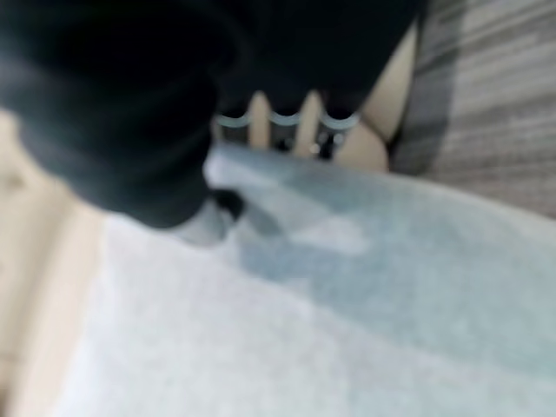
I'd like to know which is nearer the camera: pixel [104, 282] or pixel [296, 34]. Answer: The closer one is pixel [296, 34].
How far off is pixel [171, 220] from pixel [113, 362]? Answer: Close to 0.111 m.
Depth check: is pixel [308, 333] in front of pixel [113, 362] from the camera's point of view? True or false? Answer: true
